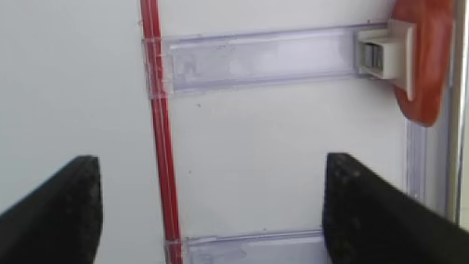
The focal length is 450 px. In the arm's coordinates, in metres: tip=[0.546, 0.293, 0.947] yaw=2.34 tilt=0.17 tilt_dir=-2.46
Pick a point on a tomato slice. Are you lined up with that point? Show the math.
Tomato slice: at (424, 3)
Spot straight below the gripper: (205, 69)
Error right in the image ≈ 0.108 m
Error up in the image ≈ 0.044 m
Image right, in the arm's axes = (cos(yaw), sin(yaw)) = (cos(2.34), sin(2.34)) = (-0.696, 0.718)
Image up, in the arm's axes = (-sin(yaw), cos(yaw)) = (-0.718, -0.696)
Move = error right × image right + error up × image up = 0.108 × (-0.696, 0.718) + 0.044 × (-0.718, -0.696) = (-0.107, 0.047) m
Target = tip + move = (0.546, 0.293) + (-0.107, 0.047) = (0.439, 0.340) m
Distance to move = √((-0.107)² + 0.047²) = 0.117 m
Lined up (within 0.02 m)? 0.117 ≥ 0.02, so no
